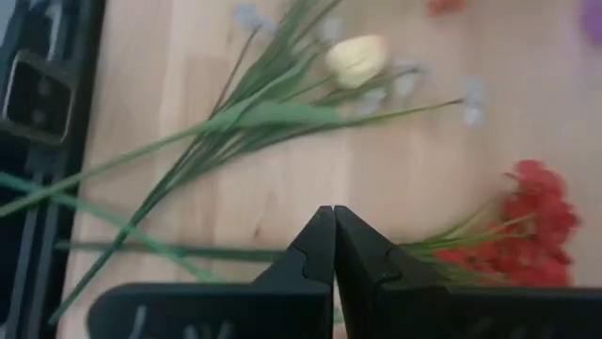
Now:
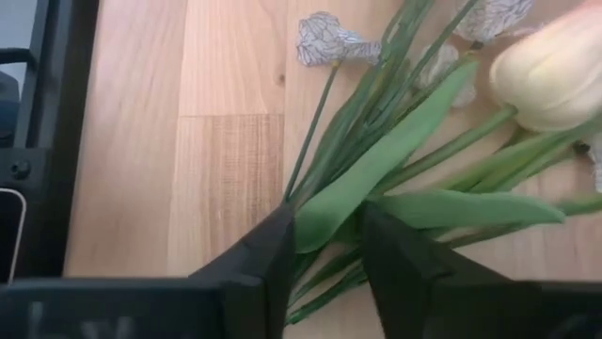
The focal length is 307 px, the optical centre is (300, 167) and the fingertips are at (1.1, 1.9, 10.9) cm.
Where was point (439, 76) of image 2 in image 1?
[301, 53]
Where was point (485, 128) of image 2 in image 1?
[321, 80]
